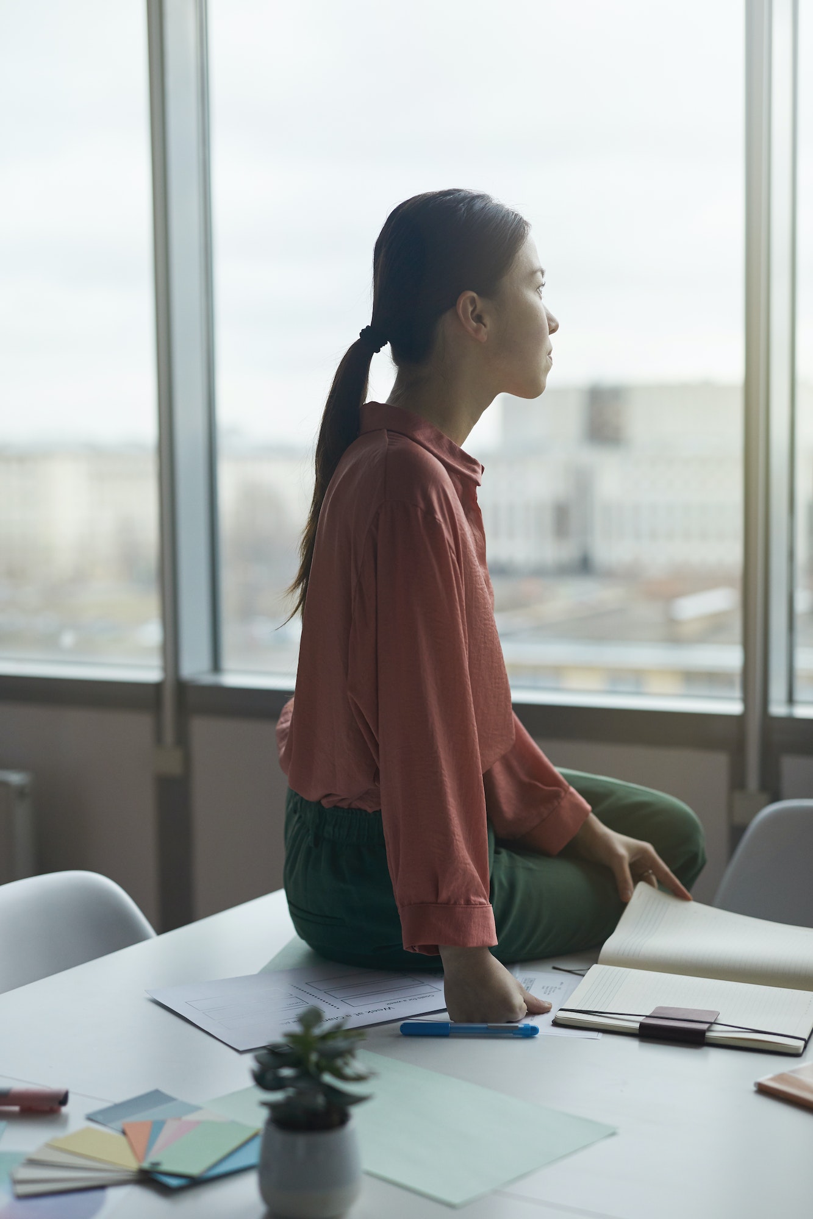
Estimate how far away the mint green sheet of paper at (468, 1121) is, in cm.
87.7
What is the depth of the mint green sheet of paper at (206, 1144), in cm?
84.5
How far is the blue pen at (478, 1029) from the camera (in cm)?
109.7
